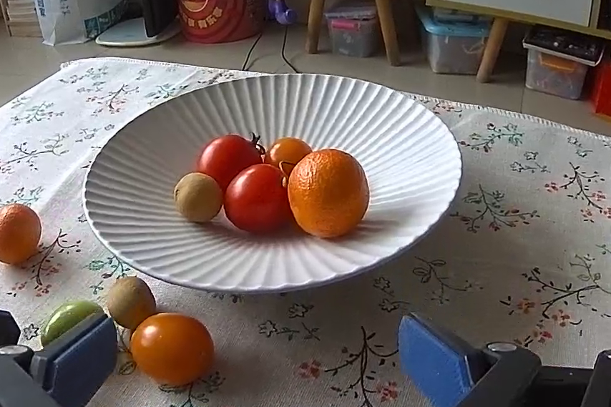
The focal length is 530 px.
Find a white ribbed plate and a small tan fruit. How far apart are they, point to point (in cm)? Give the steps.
White ribbed plate: pixel (411, 158), depth ≈ 29.5 cm
Small tan fruit: pixel (196, 193), depth ≈ 28.0 cm
Gap in the image plane ≈ 12.1 cm
Depth gap = 29.5 - 28.0 = 1.5 cm
Total distance = sqrt(gap in the image plane^2 + depth gap^2) = sqrt(12.1^2 + 1.5^2) = 12.2 cm
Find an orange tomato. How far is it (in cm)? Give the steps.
Location: (172, 348)
Edge pixels: (172, 313), (172, 385)
Size in pixels = 385 - 313 = 72 px
True size ≈ 3.1 cm
Distance = focal length * true size / size in pixels = 530 * 3.1 / 72 = 22.8 cm
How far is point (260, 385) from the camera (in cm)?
22.1
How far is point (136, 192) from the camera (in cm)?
29.7
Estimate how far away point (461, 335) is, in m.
0.234
